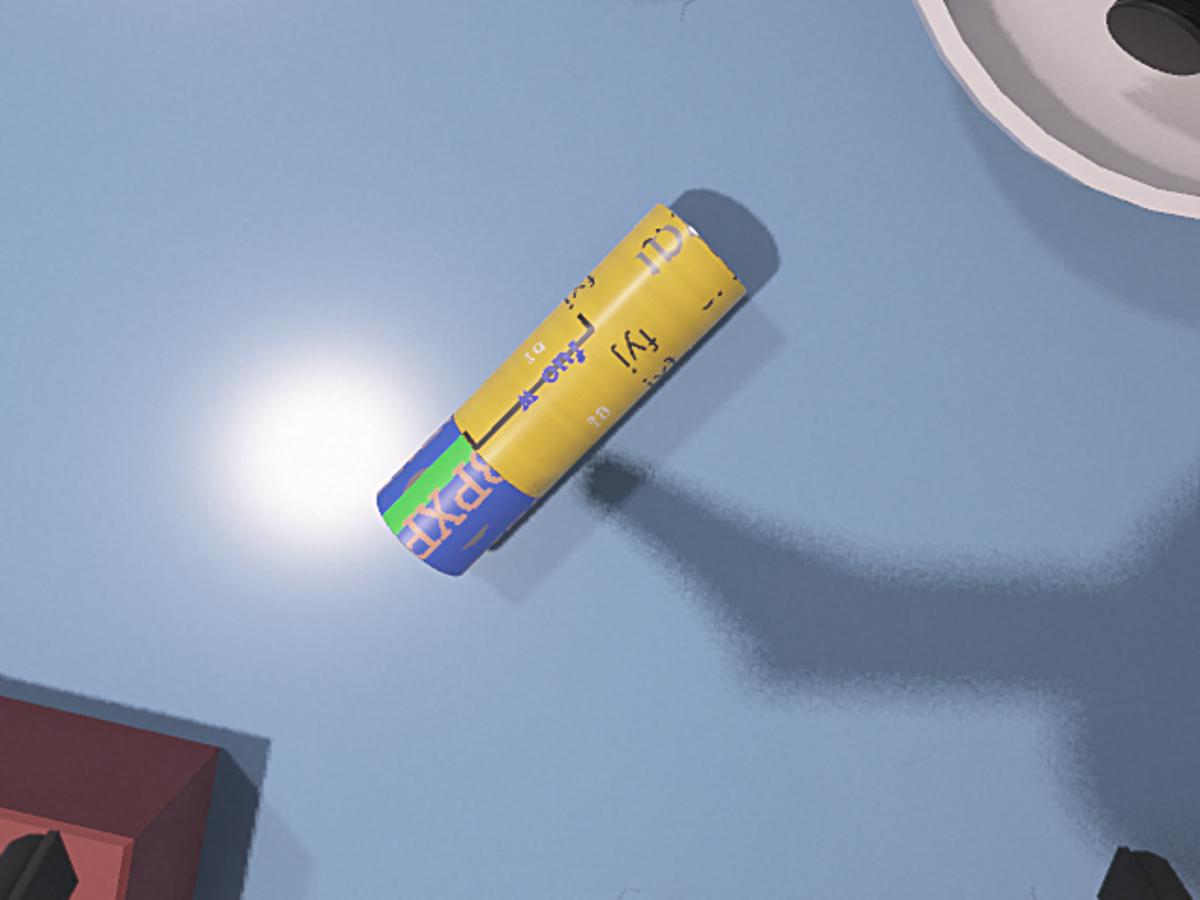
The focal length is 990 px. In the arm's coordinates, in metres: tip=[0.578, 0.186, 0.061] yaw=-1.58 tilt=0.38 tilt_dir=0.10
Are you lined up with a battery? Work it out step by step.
Battery: pixel (559, 392)
Spot straight below the gripper: (617, 563)
Offset right in the picture: about -0.009 m
Offset up in the picture: about 0.034 m
Picture right, in the arm's axes = (cos(yaw), sin(yaw)) = (cos(-1.58), sin(-1.58)) = (-0.009, -1.000)
Picture up, in the arm's axes = (-sin(yaw), cos(yaw)) = (1.000, -0.009)
Move = offset right * picture right + offset up * picture up = -0.009 * (-0.009, -1.000) + 0.034 * (1.000, -0.009) = (0.034, 0.009) m
Target = tip + move = (0.578, 0.186) + (0.034, 0.009) = (0.612, 0.195) m
Length of the move = sqrt(0.034^2 + 0.009^2) = 0.035 m
Lined up (within 0.02 m)? 0.035 >= 0.02, so no
